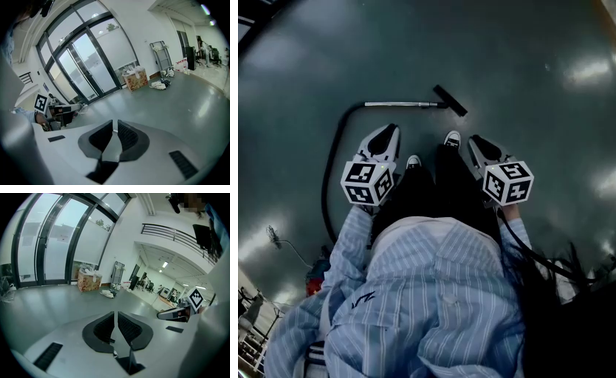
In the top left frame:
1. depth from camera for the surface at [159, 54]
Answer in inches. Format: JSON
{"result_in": 44.8}
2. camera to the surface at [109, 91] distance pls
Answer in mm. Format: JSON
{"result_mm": 2058}
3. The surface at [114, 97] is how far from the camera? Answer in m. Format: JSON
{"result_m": 1.776}
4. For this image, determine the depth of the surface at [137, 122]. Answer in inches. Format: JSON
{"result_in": 31.9}
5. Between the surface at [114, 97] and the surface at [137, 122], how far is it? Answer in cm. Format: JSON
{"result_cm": 110.3}
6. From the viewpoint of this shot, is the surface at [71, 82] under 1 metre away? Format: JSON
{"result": false}
